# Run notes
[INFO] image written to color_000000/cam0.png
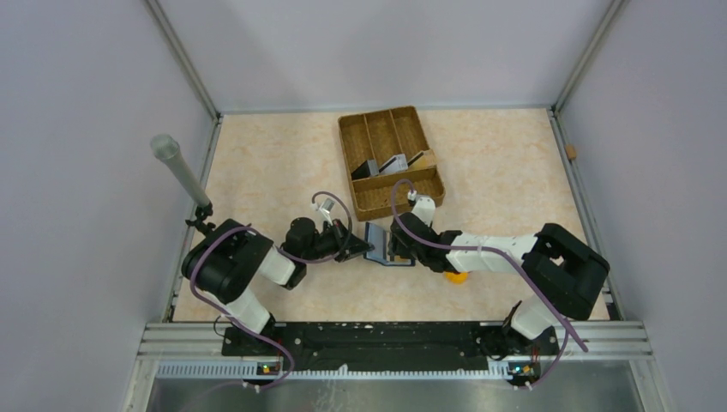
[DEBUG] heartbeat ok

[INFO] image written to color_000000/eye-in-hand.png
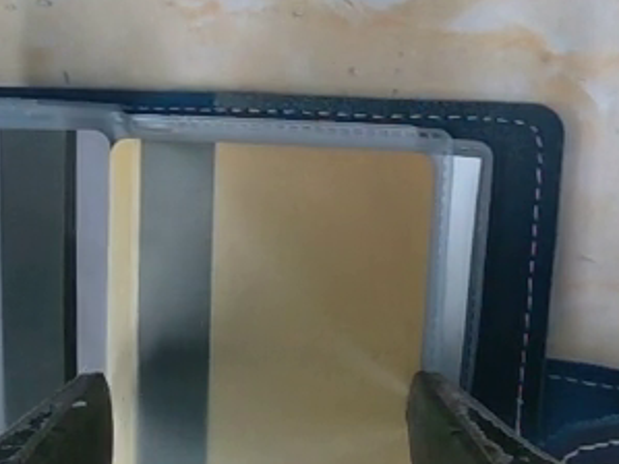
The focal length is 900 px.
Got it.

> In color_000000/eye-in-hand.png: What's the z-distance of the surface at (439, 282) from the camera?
5.7 inches
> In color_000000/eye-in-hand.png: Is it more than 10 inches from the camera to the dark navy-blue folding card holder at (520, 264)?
nope
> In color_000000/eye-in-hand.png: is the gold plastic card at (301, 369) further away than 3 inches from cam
yep
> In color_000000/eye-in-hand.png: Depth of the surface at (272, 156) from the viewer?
5.8 inches
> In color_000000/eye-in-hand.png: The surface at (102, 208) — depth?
5.8 inches
